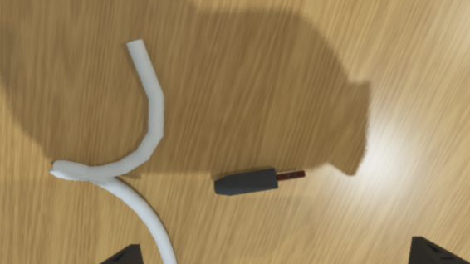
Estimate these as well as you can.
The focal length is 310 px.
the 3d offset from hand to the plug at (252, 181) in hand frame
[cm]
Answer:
left 1.0 cm, then up 1.3 cm, then forward 3.6 cm
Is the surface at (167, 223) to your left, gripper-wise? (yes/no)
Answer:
yes
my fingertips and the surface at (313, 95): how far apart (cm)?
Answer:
7.2 cm
